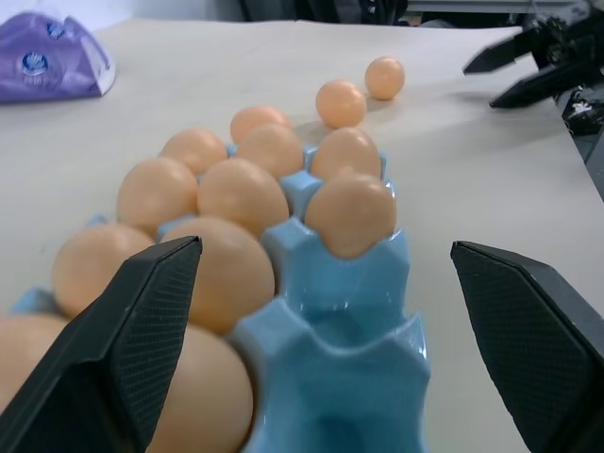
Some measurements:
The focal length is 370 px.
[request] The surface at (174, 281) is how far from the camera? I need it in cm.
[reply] 8.3 cm
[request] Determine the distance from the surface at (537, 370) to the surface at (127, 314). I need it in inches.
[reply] 2.9 in
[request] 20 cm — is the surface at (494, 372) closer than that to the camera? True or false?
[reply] True
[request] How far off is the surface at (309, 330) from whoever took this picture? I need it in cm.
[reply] 12.1 cm
